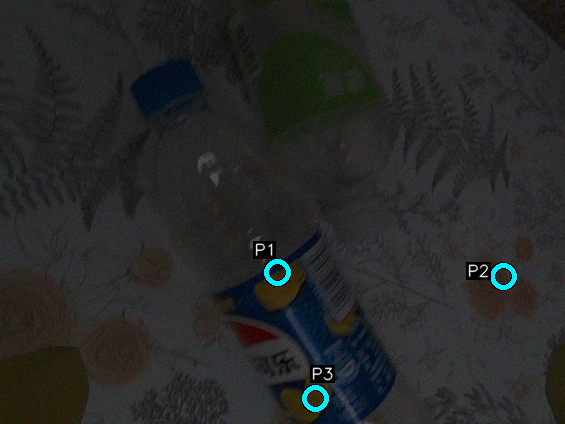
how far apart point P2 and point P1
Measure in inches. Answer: ~9 inches.
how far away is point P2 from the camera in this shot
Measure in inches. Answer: ~13 inches.
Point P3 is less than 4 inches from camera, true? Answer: No.
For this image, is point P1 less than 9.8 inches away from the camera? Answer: Yes.
